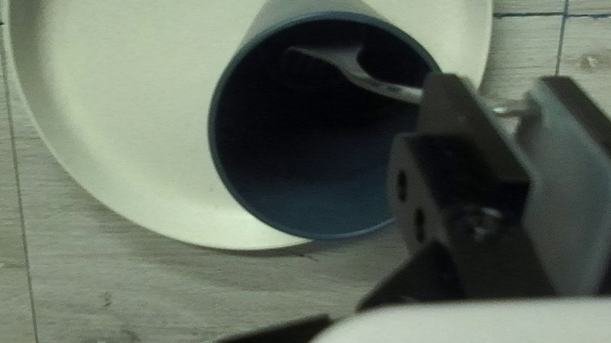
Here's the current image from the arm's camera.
<question>Camera-wise, pixel (418,206) or the plate at (137,8), which is closer? Answer in JSON.</question>
<answer>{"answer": "pixel (418,206)"}</answer>
<question>What's the camera depth reading for the whole dark blue cup at (353,203)? Measure in cm. Answer in JSON.</question>
<answer>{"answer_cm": 31.3}</answer>
<question>What is the Euclidean distance between the plate at (137,8) and the whole dark blue cup at (353,203)? Measure in cm. Answer in JSON.</question>
<answer>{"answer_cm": 17.9}</answer>
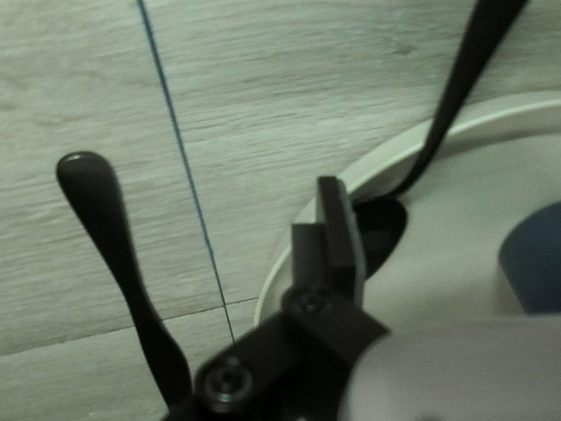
<question>Camera-wise, pixel (533,362) or pixel (433,135), which is closer? Answer in JSON.</question>
<answer>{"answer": "pixel (533,362)"}</answer>
<question>What's the camera depth reading for the spoon at (462,85)? Measure in cm. Answer in JSON.</question>
<answer>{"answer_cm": 22.4}</answer>
<question>What is the Euclidean distance between the spoon at (462,85) and pixel (533,362)? Measure in cm. Answer in JSON.</question>
<answer>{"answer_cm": 16.8}</answer>
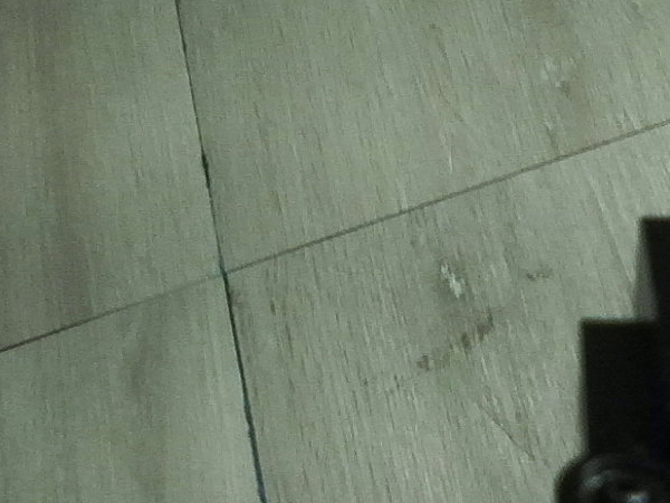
<question>Camera-wise, pixel (527,379) or pixel (211,178), which is closer? Answer in JSON.</question>
<answer>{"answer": "pixel (527,379)"}</answer>
<question>What's the camera depth reading for pixel (34,89)? Measure in cm. Answer in JSON.</question>
<answer>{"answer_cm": 62.1}</answer>
<question>What is the Euclidean distance between pixel (118,150) and pixel (34,89)? Measure in cm. Answer in JSON.</question>
<answer>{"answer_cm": 6.4}</answer>
